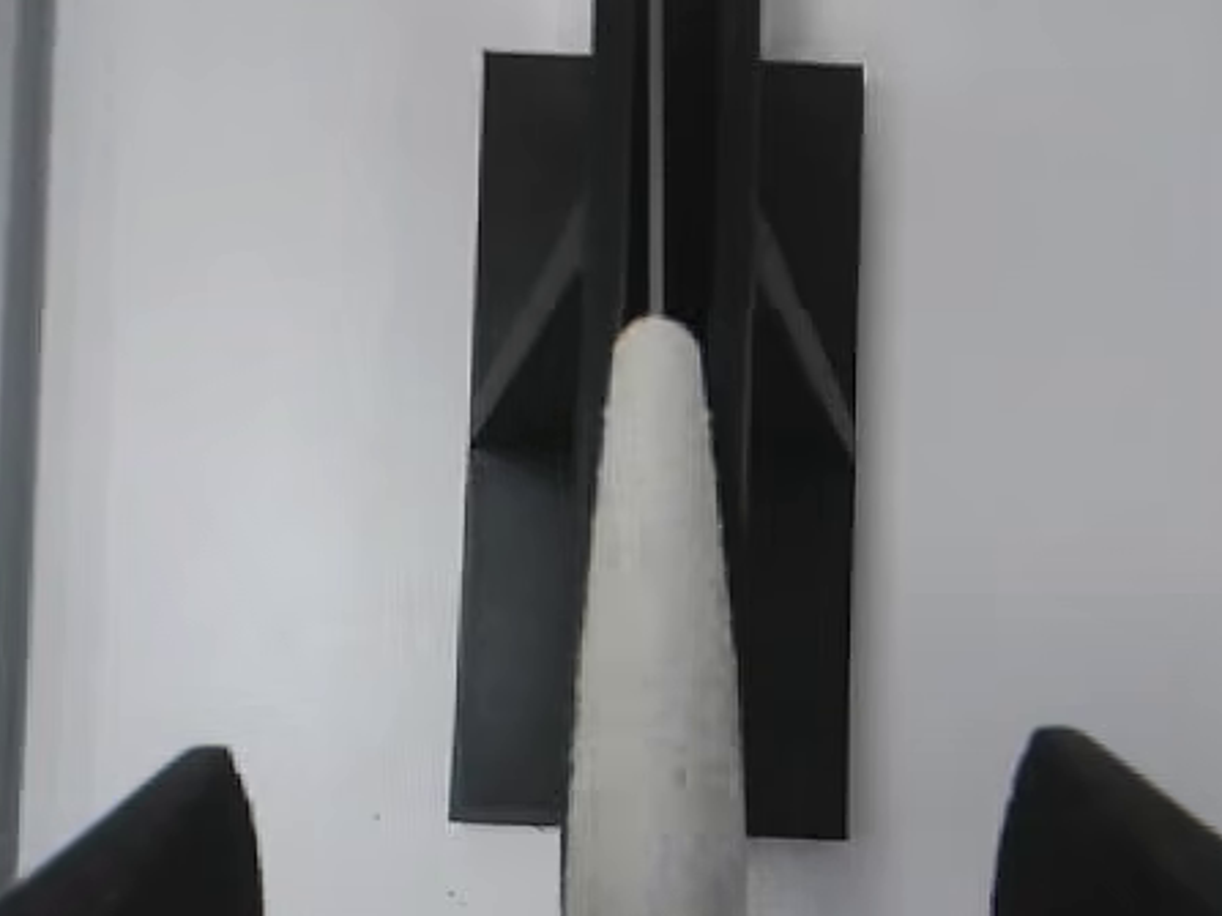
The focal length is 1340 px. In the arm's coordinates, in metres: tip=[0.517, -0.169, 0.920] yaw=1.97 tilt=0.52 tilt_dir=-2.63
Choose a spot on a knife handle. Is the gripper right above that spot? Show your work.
Knife handle: pixel (649, 835)
Spot straight below the gripper: (638, 836)
Gap right in the picture ≈ 0.001 m
Gap up in the picture ≈ 0.000 m
Picture right, in the arm's axes = (cos(yaw), sin(yaw)) = (cos(1.97), sin(1.97)) = (-0.389, 0.921)
Picture up, in the arm's axes = (-sin(yaw), cos(yaw)) = (-0.921, -0.389)
Move = gap right * picture right + gap up * picture up = 0.001 * (-0.389, 0.921) + 0.000 * (-0.921, -0.389) = (0.000, 0.001) m
Target = tip + move = (0.517, -0.169) + (0.000, 0.001) = (0.517, -0.168) m
Distance to move = sqrt(0.000^2 + 0.001^2) = 0.001 m
Lined up (within 0.02 m)? 0.001 < 0.02, so yes
